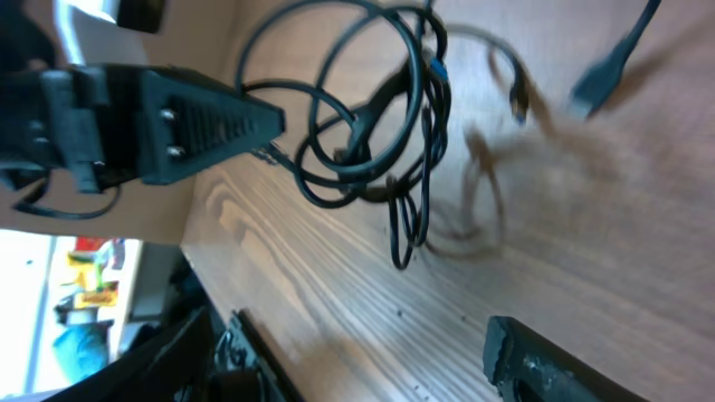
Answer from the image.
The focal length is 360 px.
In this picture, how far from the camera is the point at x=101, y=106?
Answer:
0.183 metres
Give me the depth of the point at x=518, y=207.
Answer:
0.265 metres
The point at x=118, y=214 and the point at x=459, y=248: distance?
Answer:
0.769 metres
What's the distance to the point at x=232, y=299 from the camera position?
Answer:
0.620 metres
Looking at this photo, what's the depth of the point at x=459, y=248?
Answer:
0.298 metres
